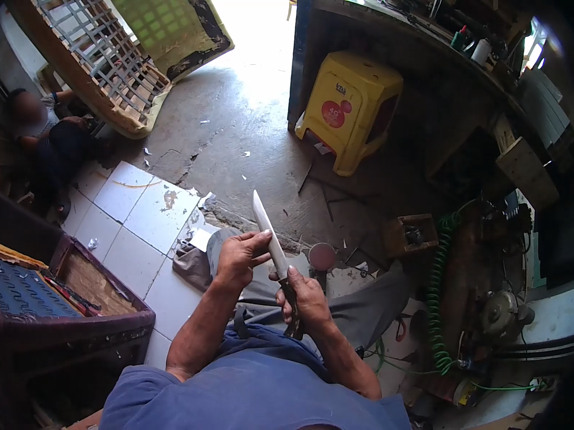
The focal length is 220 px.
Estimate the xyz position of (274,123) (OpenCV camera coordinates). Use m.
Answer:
(-0.059, -0.482, 1.090)

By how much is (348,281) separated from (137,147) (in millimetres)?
1264

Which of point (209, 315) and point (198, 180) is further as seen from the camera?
point (198, 180)

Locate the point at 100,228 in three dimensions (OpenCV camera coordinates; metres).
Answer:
(-0.886, 0.062, 0.774)

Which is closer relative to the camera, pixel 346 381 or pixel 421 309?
pixel 346 381

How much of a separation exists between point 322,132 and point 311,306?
2.552 feet

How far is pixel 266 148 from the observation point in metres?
1.030

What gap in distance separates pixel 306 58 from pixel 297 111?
28.5cm

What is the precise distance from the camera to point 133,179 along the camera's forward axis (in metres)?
0.894

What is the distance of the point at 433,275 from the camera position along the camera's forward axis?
754 mm

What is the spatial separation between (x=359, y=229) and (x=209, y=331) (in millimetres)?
769

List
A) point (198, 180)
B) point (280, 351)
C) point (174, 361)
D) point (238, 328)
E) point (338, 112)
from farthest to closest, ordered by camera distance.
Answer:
point (198, 180)
point (338, 112)
point (238, 328)
point (280, 351)
point (174, 361)

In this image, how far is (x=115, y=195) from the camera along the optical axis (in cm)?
84.5

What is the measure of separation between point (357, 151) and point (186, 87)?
1182 millimetres

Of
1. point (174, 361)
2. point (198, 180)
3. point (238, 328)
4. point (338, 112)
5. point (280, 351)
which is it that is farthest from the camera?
point (198, 180)

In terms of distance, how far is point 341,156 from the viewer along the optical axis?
0.911 meters

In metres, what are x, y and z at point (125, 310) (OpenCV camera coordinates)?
(-0.645, 0.390, 0.651)

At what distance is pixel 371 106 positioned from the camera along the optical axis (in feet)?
2.184

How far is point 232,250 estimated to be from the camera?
36.9cm

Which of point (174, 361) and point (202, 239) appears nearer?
point (174, 361)

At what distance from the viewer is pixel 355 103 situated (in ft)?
2.272

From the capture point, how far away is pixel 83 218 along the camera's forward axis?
773 mm

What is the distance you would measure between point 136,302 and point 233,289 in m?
0.633
